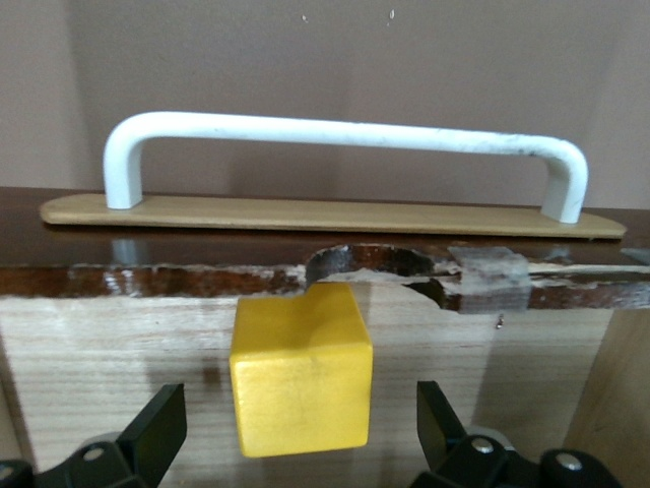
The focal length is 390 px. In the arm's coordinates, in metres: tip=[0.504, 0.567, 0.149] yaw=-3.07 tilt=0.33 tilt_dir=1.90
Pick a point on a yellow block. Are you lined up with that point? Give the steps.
Yellow block: at (301, 370)
Spot straight below the gripper: (301, 388)
Offset right in the picture ≈ 0.000 m
Offset up in the picture ≈ 0.028 m
Picture right, in the arm's axes = (cos(yaw), sin(yaw)) = (cos(-3.07), sin(-3.07)) = (-0.997, -0.072)
Picture up, in the arm's axes = (-sin(yaw), cos(yaw)) = (0.072, -0.997)
Move = offset right × picture right + offset up × picture up = 0.000 × (-0.997, -0.072) + 0.028 × (0.072, -0.997) = (0.002, -0.028) m
Goal = tip + move = (0.504, 0.567) + (0.002, -0.028) = (0.506, 0.539) m
Distance to move = √(0.002² + (-0.028)²) = 0.028 m
Lined up (within 0.02 m)? 0.028 ≥ 0.02, so no
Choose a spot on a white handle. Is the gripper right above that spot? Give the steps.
White handle: at (345, 137)
Spot straight below the gripper: (301, 388)
Offset right in the picture ≈ 0.017 m
Offset up in the picture ≈ 0.101 m
Picture right, in the arm's axes = (cos(yaw), sin(yaw)) = (cos(-3.07), sin(-3.07)) = (-0.997, -0.072)
Picture up, in the arm's axes = (-sin(yaw), cos(yaw)) = (0.072, -0.997)
Move = offset right × picture right + offset up × picture up = 0.017 × (-0.997, -0.072) + 0.101 × (0.072, -0.997) = (-0.010, -0.102) m
Goal = tip + move = (0.504, 0.567) + (-0.010, -0.102) = (0.494, 0.465) m
Distance to move = √((-0.010)² + (-0.102)²) = 0.102 m
Lined up (within 0.02 m)? 0.102 ≥ 0.02, so no
